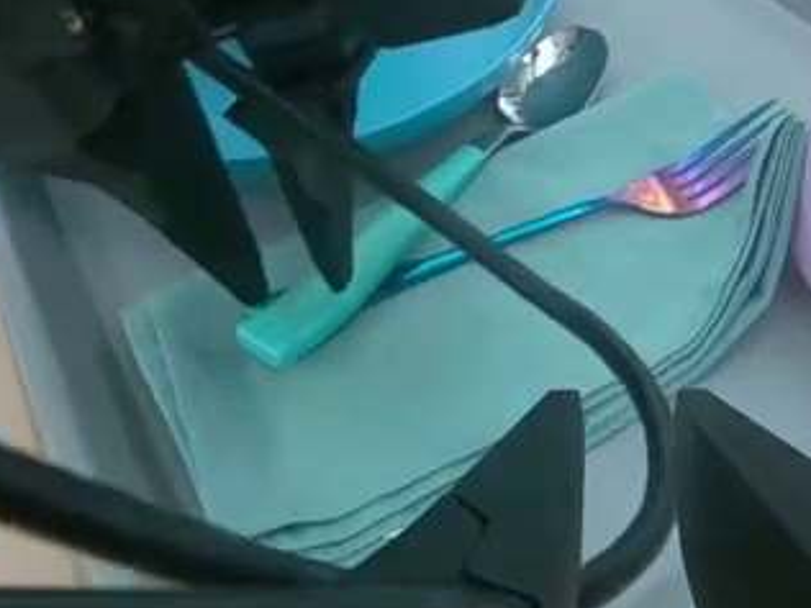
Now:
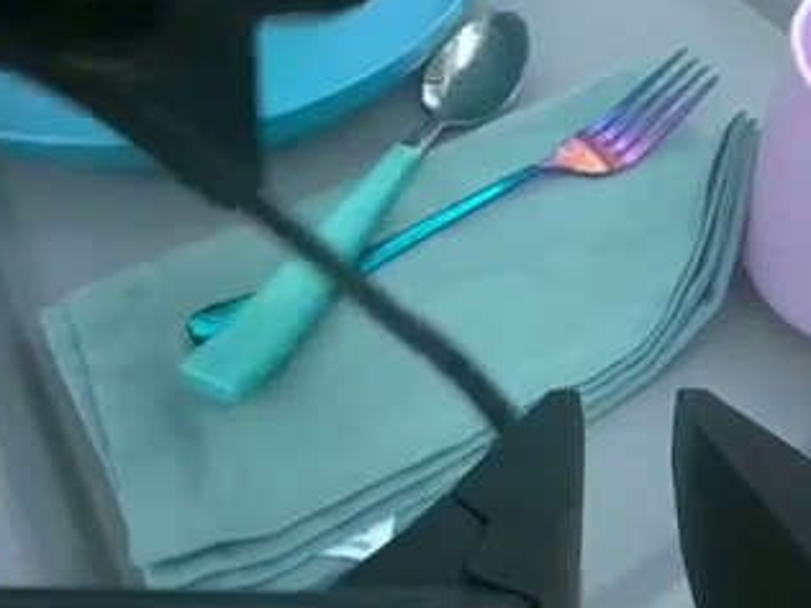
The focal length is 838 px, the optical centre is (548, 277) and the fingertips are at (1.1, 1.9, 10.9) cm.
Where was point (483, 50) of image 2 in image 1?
[561, 60]
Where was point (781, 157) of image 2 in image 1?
out of view
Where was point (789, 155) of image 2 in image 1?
out of view
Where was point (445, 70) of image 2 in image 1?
[522, 81]
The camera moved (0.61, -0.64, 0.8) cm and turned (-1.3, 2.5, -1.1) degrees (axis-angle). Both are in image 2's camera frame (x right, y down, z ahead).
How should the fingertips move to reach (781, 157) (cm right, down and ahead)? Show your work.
Match in image 1: out of view, so can't triangulate
Depth by eye ≈ 23.2 cm
Right of the camera = (x - centre x) × depth / focal length = (781 - 548) × 23.2 / 838 = 6.5 cm
Down from the camera = (y - centre y) × depth / focal length = (157 - 277) × 23.2 / 838 = -3.3 cm
Offset = (right, down, depth) - fingertips = (6.5, -3.3, 23.2) - (1.1, 1.9, 10.9) = (5.4, -5.2, 12.3) cm
Between the fingers? no
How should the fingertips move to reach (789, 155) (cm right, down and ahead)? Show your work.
Match in image 1: out of view, so can't triangulate
Depth by eye ≈ 22.8 cm
Right of the camera = (x - centre x) × depth / focal length = (789 - 548) × 22.8 / 838 = 6.6 cm
Down from the camera = (y - centre y) × depth / focal length = (155 - 277) × 22.8 / 838 = -3.3 cm
Offset = (right, down, depth) - fingertips = (6.6, -3.3, 22.8) - (1.1, 1.9, 10.9) = (5.5, -5.2, 11.9) cm
Between the fingers? no
